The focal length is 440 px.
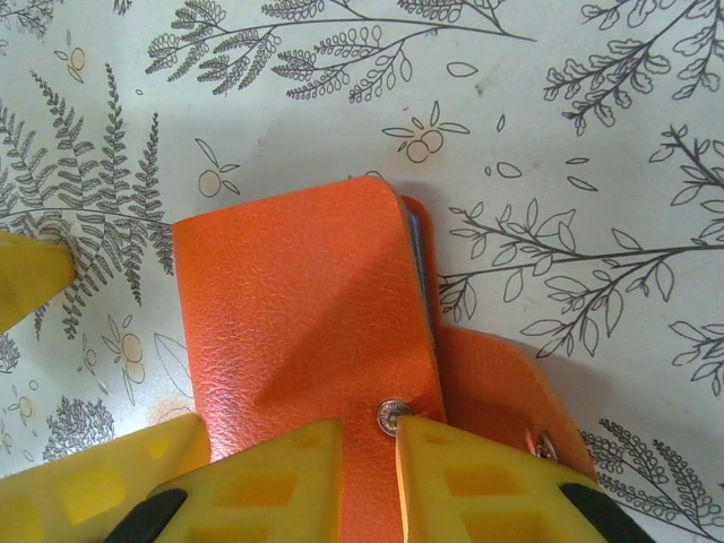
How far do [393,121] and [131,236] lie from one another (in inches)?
3.84

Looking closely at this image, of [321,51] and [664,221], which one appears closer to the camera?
[664,221]

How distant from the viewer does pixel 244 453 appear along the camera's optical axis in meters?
0.075

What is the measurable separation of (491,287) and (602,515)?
0.047 meters

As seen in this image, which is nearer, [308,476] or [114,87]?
[308,476]

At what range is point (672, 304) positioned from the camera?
8.0 centimetres

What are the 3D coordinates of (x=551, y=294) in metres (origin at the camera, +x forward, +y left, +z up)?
(0.089, -0.038, -0.005)

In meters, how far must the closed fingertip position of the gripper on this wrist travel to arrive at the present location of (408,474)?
0.023

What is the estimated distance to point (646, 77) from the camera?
0.256ft

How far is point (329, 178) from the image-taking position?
10.9 centimetres

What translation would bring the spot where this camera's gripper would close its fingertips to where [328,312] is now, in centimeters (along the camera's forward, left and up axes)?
(0.2, 0.9, 2.7)

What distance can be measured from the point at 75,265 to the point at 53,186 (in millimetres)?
31

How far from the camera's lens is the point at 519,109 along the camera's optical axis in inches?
3.46

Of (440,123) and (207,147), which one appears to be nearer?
(440,123)

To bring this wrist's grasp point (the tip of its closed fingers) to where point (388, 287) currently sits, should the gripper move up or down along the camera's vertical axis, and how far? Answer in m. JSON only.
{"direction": "up", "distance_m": 0.032}

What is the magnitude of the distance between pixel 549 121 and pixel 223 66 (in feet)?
0.286

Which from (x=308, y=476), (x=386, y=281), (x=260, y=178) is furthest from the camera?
(x=260, y=178)

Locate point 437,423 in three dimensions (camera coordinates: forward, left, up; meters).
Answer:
(0.086, -0.014, -0.030)

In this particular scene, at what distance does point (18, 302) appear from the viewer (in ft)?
0.497

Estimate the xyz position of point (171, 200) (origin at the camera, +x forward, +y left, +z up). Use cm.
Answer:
(13.5, 5.9, 2.2)

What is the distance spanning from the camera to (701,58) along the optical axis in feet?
0.244

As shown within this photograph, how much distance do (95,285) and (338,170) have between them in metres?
0.107

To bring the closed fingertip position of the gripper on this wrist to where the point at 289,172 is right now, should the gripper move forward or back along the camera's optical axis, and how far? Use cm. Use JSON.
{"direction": "forward", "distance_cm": 2.1}

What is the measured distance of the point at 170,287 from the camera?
0.139 meters

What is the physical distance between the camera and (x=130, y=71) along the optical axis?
13.7 cm

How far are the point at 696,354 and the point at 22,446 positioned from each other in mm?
248

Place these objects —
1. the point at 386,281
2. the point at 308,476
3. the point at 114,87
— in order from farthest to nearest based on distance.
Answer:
1. the point at 114,87
2. the point at 386,281
3. the point at 308,476
